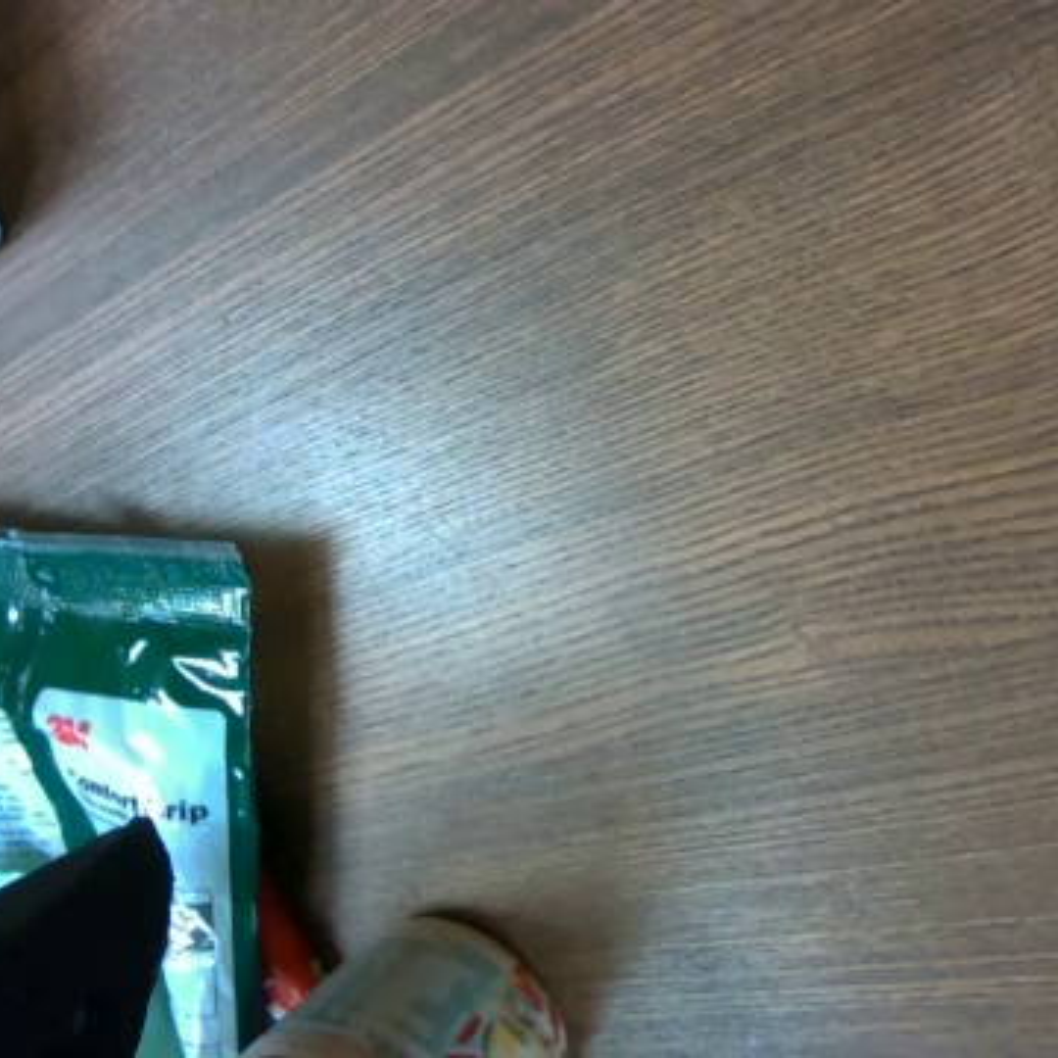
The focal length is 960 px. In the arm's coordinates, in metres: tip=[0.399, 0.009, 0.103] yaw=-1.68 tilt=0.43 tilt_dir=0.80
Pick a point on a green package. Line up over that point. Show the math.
Green package: pixel (80, 630)
Going straight down, the gripper lands at: (815, 609)
Offset right in the image ≈ -0.185 m
Offset up in the image ≈ -0.018 m
Image right, in the arm's axes = (cos(yaw), sin(yaw)) = (cos(-1.68), sin(-1.68)) = (-0.109, -0.994)
Image up, in the arm's axes = (-sin(yaw), cos(yaw)) = (0.994, -0.109)
Move = offset right * image right + offset up * image up = -0.185 * (-0.109, -0.994) + (-0.018) * (0.994, -0.109) = (0.002, 0.186) m
Goal = tip + move = (0.399, 0.009) + (0.002, 0.186) = (0.401, 0.195) m
Distance to move = sqrt(0.002^2 + 0.186^2) = 0.186 m
Lined up before moving (within 0.02 m)? 0.186 >= 0.02, so no
